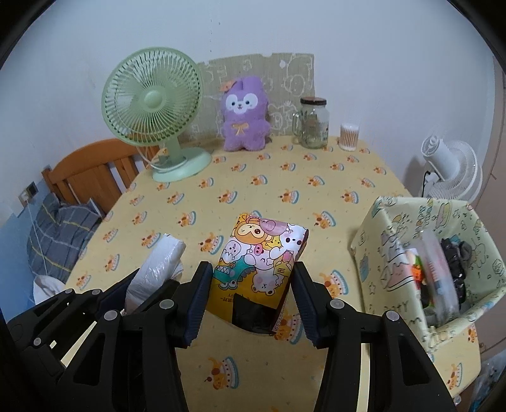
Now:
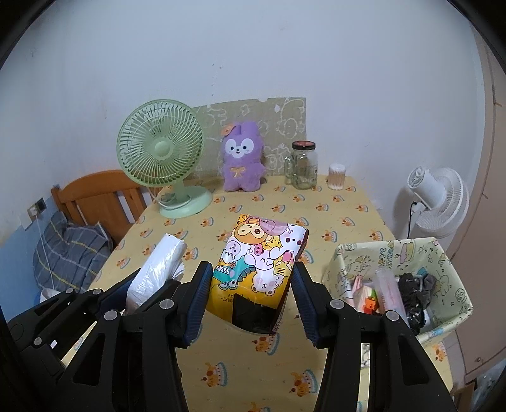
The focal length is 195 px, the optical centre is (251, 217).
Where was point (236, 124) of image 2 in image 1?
[237, 80]
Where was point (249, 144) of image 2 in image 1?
[253, 99]
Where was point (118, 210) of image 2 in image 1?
[110, 184]
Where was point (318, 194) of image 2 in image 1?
[331, 154]
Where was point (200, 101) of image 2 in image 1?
[196, 58]
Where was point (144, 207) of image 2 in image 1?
[136, 175]
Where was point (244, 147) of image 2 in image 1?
[247, 102]
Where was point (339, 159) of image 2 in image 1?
[350, 118]
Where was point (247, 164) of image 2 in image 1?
[250, 120]
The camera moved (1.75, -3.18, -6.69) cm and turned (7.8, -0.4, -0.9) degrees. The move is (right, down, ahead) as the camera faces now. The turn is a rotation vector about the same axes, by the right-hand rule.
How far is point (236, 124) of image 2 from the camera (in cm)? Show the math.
Same point in image 1: (237, 80)
Lens distortion: too large to triangulate
Depth: about 58.5 cm
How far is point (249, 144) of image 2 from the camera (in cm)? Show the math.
Same point in image 1: (253, 99)
Lens distortion: too large to triangulate
Depth: about 56.4 cm
